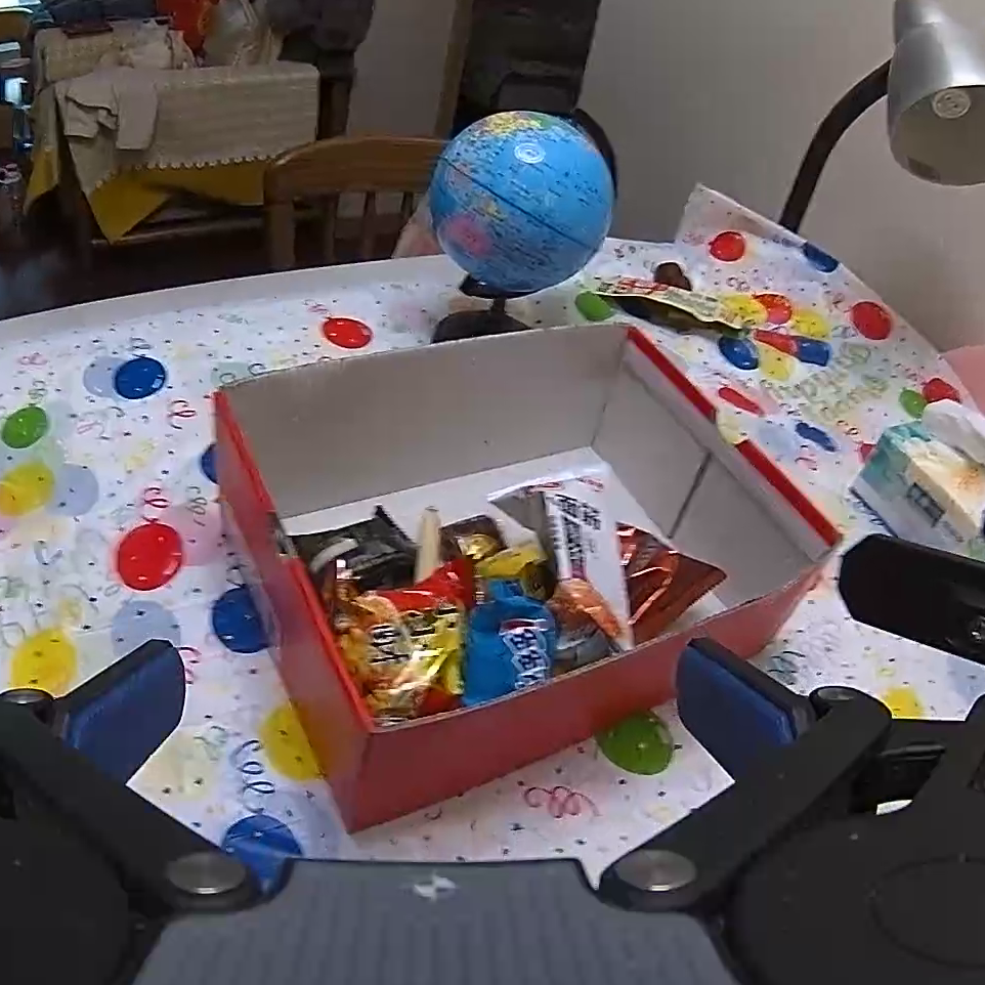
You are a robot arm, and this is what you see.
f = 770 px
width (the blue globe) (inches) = 5
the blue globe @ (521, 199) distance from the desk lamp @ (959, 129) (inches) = 16
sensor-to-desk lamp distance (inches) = 19
